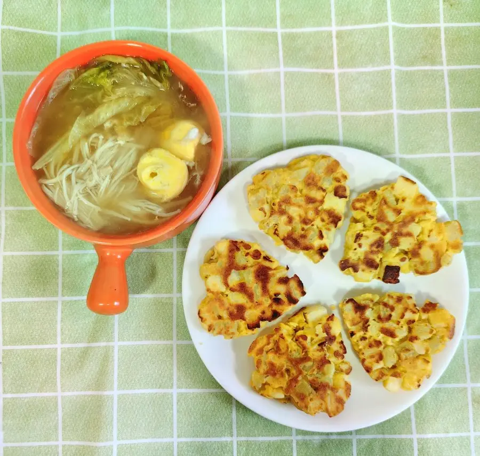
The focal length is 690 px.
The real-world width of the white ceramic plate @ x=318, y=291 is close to 23.8 cm.
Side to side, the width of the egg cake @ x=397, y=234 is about 9.5 cm.
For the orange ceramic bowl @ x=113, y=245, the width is 15.3 cm.
